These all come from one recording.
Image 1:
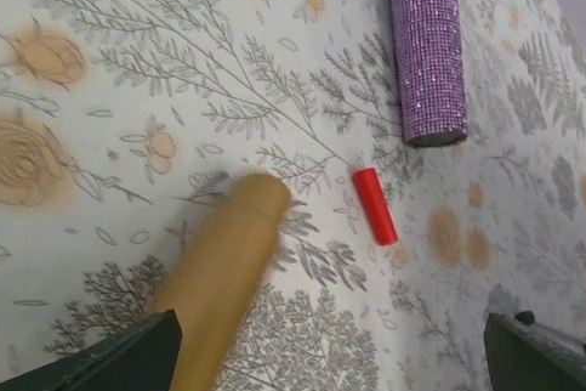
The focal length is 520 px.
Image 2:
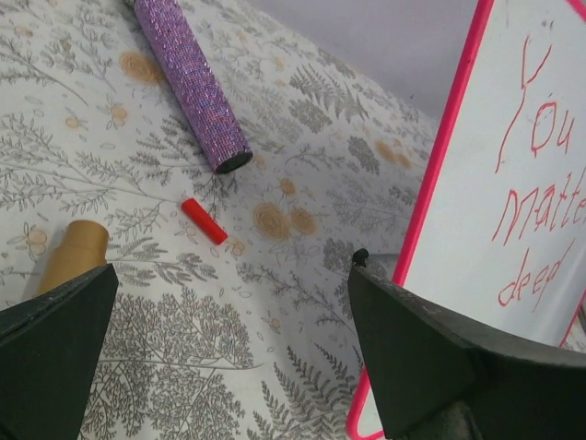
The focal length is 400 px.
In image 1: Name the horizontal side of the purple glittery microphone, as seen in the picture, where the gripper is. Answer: left
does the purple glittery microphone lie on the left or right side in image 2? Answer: left
